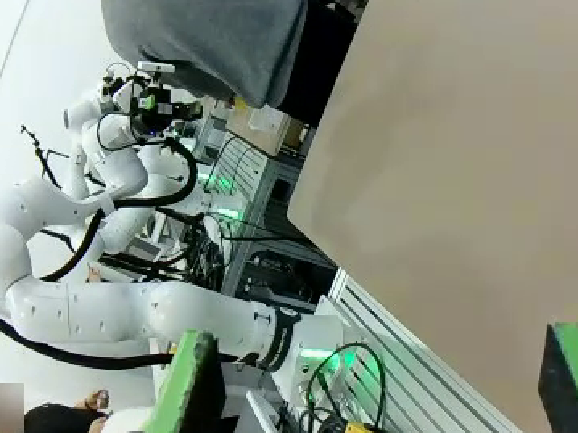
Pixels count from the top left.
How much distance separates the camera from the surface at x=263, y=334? 110.0 cm
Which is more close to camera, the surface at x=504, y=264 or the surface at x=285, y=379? The surface at x=504, y=264
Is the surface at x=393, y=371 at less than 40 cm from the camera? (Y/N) N
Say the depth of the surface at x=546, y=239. 53.8 cm
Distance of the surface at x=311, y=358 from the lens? 112.0 cm
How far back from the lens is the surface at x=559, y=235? 52.1 cm
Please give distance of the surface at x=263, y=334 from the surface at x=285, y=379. 11.4 cm
